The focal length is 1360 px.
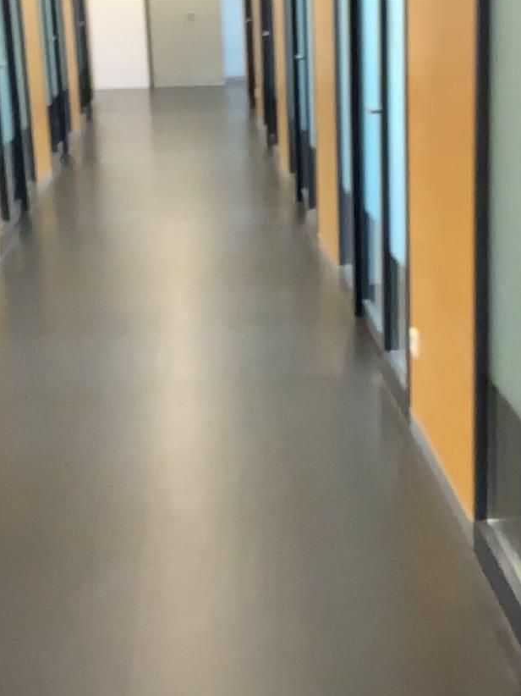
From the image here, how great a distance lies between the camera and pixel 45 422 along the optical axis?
15.5 ft

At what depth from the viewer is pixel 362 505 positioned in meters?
3.93

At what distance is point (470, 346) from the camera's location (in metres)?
3.71

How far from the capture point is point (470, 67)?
357cm

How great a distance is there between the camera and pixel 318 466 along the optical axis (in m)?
4.23

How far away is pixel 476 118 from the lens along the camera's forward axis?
3.58 metres
